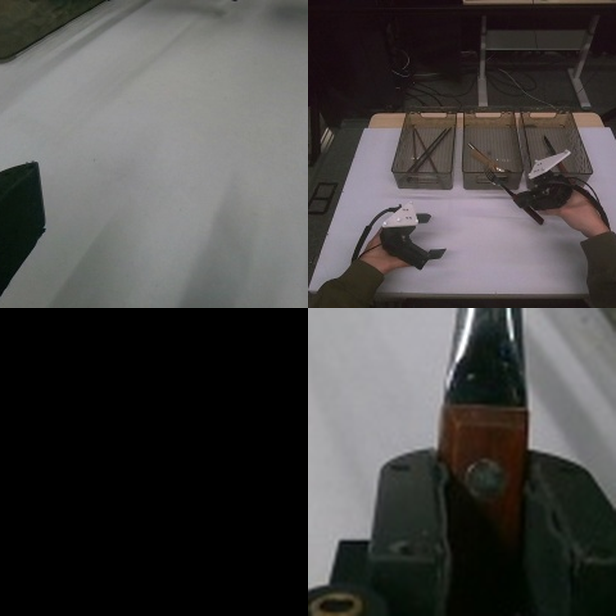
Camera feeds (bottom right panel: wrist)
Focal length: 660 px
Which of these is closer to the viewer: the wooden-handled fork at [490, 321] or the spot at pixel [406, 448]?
The wooden-handled fork at [490, 321]

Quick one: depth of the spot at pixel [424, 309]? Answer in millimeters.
191 millimeters

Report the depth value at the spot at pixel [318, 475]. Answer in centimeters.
17.2 centimeters

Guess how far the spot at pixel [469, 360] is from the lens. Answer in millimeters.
85 millimeters

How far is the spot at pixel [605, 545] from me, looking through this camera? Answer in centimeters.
7.3 centimeters

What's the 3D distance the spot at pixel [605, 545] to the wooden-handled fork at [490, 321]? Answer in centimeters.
3.2 centimeters

